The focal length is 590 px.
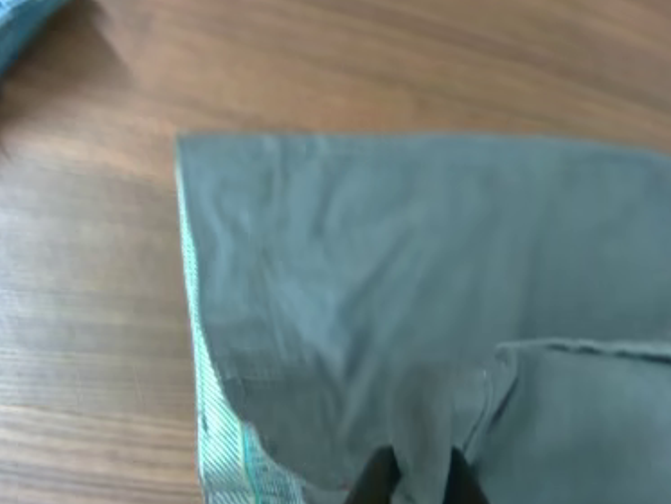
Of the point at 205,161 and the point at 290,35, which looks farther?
the point at 290,35

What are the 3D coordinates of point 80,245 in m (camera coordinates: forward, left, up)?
(0.315, 0.127, 0.003)

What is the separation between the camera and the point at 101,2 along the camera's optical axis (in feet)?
1.15

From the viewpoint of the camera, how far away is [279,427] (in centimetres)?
30.7

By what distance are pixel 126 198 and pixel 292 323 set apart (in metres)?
0.11

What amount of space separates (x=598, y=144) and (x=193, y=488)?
34.5cm

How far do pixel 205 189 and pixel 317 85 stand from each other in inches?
3.78

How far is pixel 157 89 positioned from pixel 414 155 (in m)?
0.15

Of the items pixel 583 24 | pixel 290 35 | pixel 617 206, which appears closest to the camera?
pixel 290 35

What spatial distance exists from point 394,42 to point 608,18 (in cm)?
18.9

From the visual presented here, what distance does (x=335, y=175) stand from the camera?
0.35 metres

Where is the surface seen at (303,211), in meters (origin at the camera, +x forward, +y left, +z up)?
(0.345, 0.017, 0.023)

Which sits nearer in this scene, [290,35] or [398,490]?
[398,490]

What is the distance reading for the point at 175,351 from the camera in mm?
312

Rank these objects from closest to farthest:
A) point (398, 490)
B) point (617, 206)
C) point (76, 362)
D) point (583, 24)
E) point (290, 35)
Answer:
1. point (398, 490)
2. point (76, 362)
3. point (290, 35)
4. point (617, 206)
5. point (583, 24)

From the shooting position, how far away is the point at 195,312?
1.046 feet

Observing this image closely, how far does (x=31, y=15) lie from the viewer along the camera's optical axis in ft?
1.00

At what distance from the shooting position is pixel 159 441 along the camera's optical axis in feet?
0.99

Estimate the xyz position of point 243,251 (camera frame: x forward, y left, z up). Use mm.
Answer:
(332, 49, 0)

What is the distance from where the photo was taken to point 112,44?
0.34 metres

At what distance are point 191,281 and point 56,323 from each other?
6.5 cm

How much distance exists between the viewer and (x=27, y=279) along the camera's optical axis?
306 millimetres

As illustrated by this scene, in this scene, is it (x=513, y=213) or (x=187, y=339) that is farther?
(x=513, y=213)
